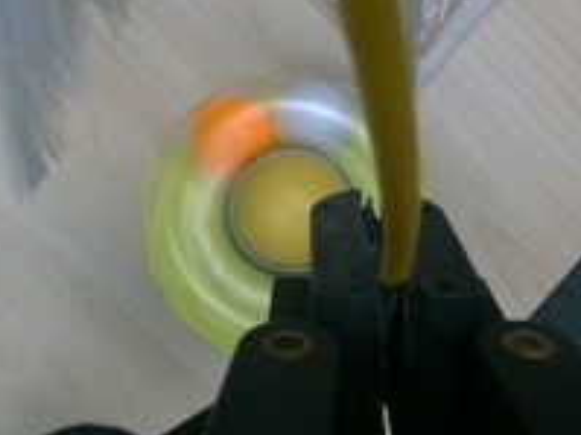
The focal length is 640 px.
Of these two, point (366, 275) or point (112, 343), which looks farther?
point (112, 343)

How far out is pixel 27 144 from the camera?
0.906 ft

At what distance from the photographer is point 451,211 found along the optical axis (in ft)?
1.01

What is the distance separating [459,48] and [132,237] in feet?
0.58

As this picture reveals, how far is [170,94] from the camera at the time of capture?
283 millimetres

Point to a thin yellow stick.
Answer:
[369, 42]

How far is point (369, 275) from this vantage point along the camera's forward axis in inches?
3.43

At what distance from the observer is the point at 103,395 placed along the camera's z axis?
0.951 feet

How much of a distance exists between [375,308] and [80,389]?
24.0cm

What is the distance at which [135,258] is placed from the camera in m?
0.29

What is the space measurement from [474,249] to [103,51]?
0.20 metres

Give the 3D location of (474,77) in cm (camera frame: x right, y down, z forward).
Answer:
(9.0, -6.8, 30.4)

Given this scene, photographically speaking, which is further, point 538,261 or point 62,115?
point 538,261

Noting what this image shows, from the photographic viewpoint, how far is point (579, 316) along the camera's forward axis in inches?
40.59

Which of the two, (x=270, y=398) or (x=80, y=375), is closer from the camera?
(x=270, y=398)

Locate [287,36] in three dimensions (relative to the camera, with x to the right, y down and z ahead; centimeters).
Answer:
(-0.1, -8.3, 28.8)

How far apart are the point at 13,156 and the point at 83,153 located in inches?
1.14

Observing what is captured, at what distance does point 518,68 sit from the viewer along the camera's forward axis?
1.006ft
